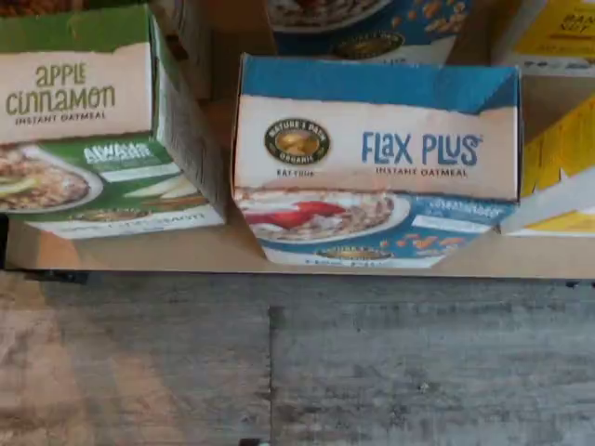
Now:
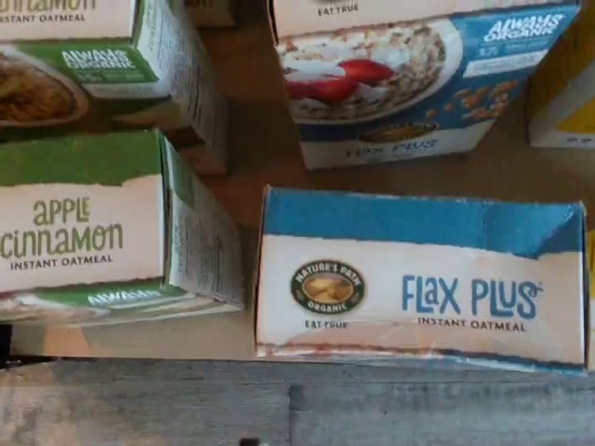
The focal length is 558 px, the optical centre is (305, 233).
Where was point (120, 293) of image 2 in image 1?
[113, 146]
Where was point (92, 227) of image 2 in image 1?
[88, 88]
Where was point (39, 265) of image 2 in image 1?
[41, 120]
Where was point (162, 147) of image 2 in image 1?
[150, 21]
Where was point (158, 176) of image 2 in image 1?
[146, 44]
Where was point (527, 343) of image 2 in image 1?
[468, 185]
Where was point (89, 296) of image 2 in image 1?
[85, 149]
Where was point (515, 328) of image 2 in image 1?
[458, 173]
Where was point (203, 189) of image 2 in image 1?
[187, 85]
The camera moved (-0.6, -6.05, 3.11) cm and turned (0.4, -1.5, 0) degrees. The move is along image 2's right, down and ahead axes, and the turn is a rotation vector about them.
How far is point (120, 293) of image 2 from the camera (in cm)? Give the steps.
In image 1: (113, 146)
Lens distortion: small
Without the rotation = (113, 146) rotated by (-0.4, 1.5, 0) degrees = (129, 151)
Parallax in y = 151 − 293 = -142 px
Pixels from centre = 151 − 233 = -82 px
Depth = (focal length × move down − pixels from centre × move ahead) / parallax = (558 × (-6.05) − (-82) × 3.11) / (-142) = (-3375.9 − (-255.02)) / (-142) = -3120.88 / (-142) = 22.0 cm
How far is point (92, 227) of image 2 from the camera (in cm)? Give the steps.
In image 1: (88, 88)
Lens distortion: small
Without the rotation = (88, 88) rotated by (-0.4, 1.5, 0) degrees = (105, 94)
Parallax in y = 94 − 227 = -133 px
Pixels from centre = 94 − 233 = -139 px
Depth = (focal length × move down − pixels from centre × move ahead) / parallax = (558 × (-6.05) − (-139) × 3.11) / (-133) = (-3375.9 − (-432.29)) / (-133) = -2943.61 / (-133) = 22.1 cm
